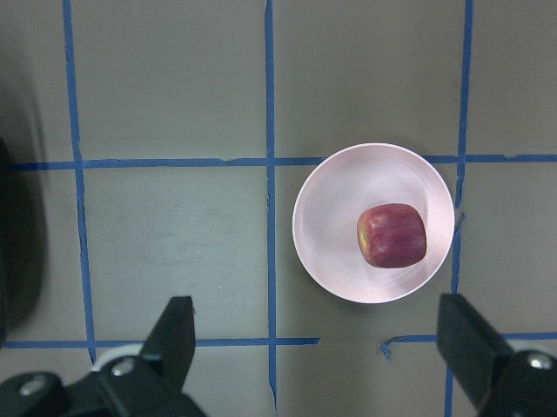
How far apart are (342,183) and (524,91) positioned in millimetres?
250

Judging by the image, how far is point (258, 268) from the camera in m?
0.52

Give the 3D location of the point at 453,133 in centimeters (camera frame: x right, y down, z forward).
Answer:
(20.8, -9.1, 50.3)

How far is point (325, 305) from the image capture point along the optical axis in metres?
0.53

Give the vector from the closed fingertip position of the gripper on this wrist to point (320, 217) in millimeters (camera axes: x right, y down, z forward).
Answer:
(32, -25, 348)

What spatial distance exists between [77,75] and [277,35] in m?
0.24

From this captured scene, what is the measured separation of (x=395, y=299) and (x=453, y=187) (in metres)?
0.16

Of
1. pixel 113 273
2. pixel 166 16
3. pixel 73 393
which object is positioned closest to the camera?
pixel 73 393

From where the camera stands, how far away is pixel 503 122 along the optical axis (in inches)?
19.77

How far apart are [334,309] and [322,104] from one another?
0.26 m

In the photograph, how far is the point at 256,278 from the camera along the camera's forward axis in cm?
52.2

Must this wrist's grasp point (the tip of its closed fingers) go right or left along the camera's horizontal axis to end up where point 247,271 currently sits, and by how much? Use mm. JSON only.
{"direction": "left", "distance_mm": 60}

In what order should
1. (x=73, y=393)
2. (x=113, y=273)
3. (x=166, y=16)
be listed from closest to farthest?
(x=73, y=393)
(x=166, y=16)
(x=113, y=273)

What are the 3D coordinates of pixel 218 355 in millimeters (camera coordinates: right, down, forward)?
(-88, 196, 536)

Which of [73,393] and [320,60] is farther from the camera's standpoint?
[320,60]

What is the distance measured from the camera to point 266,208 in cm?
51.1

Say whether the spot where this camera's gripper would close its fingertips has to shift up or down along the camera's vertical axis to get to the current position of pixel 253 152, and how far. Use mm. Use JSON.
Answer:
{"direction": "up", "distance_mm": 106}

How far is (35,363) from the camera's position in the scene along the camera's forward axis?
0.53 m

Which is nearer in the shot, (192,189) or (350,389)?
(192,189)

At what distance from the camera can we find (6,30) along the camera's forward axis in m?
0.48

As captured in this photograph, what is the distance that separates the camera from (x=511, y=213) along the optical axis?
1.697 ft

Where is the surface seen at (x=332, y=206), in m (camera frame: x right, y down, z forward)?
(0.059, -0.001, 0.506)

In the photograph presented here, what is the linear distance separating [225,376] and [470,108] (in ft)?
1.52

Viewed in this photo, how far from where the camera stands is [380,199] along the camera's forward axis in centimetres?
50.6

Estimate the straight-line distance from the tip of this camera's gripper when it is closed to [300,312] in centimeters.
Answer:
38.3

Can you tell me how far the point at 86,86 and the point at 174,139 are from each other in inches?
4.75

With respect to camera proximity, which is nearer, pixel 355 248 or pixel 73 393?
pixel 73 393
